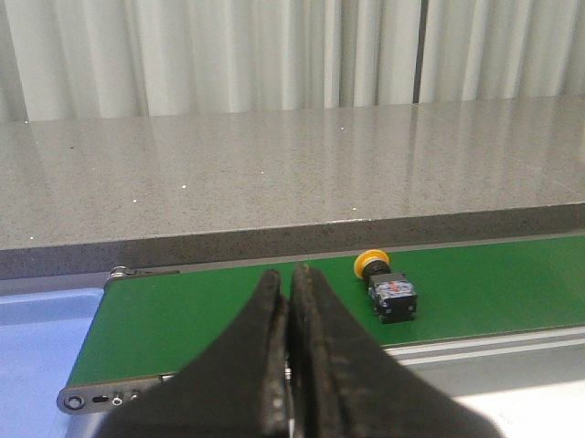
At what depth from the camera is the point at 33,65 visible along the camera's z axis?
1015 mm

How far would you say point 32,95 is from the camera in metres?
1.040

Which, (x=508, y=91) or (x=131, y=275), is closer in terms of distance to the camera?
(x=131, y=275)

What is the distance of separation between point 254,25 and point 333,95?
10.03 inches

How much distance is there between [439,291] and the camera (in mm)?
461

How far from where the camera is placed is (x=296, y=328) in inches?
4.21

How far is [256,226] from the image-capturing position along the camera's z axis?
549 mm

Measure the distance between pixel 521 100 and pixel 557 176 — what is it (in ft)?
1.974

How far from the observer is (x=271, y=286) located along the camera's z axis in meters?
0.109

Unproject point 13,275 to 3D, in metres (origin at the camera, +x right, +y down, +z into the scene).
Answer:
(-0.327, 0.089, 0.528)

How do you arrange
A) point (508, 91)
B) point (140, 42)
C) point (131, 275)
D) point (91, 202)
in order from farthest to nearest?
point (508, 91), point (140, 42), point (91, 202), point (131, 275)

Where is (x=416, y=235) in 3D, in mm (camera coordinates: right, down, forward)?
(159, 48, 579)

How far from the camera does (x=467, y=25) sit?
110.9 cm

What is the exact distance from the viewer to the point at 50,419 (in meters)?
0.410

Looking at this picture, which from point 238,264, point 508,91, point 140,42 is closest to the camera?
point 238,264

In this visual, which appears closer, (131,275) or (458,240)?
(131,275)

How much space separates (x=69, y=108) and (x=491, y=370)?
103.3cm

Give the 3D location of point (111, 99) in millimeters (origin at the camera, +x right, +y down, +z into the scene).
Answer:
(-427, -233, 1064)

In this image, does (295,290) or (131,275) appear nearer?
(295,290)

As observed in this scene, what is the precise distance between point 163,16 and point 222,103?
0.235 meters

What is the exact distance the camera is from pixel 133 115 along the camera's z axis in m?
1.103

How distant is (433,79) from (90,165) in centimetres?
84.5
